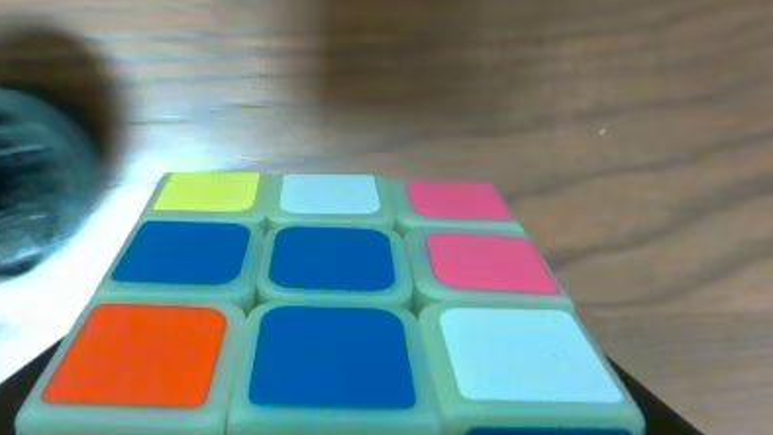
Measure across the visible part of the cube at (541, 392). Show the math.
Real size ≈ 1.9 cm
Edges: (436, 392), (626, 392)
Apparent size = 626 - 436 = 190 px
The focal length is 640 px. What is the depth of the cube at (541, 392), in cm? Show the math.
Distance from the camera = focal length * real size / apparent size = 640 * 1.9 / 190 = 6.4 cm
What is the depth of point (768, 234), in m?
0.194
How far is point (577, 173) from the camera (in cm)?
18.7
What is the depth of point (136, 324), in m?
0.069
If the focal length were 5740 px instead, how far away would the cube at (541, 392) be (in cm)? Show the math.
Distance from the camera = focal length * real size / apparent size = 5740 * 1.9 / 190 = 57.4 cm
